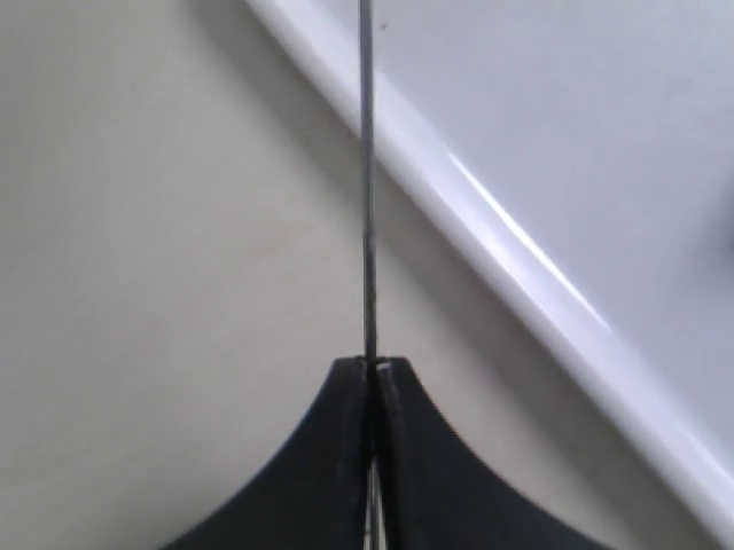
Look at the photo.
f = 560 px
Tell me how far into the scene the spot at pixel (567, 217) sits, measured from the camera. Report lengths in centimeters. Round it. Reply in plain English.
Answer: The distance from the camera to the spot at pixel (567, 217) comes out to 16 cm.
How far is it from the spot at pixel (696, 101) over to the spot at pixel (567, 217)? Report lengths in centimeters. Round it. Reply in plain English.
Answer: The distance of the spot at pixel (696, 101) from the spot at pixel (567, 217) is about 5 cm.
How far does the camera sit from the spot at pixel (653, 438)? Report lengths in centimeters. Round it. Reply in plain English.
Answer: The distance between the lens and the spot at pixel (653, 438) is 15 cm.
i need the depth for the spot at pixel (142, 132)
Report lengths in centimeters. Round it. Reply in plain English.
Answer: The distance from the camera to the spot at pixel (142, 132) comes out to 17 cm.
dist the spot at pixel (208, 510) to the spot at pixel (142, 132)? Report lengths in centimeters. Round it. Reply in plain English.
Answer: The segment joining the spot at pixel (208, 510) and the spot at pixel (142, 132) has a length of 11 cm.
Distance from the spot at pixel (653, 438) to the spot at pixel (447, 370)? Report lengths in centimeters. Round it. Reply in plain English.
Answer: The straight-line distance between the spot at pixel (447, 370) and the spot at pixel (653, 438) is 5 cm.
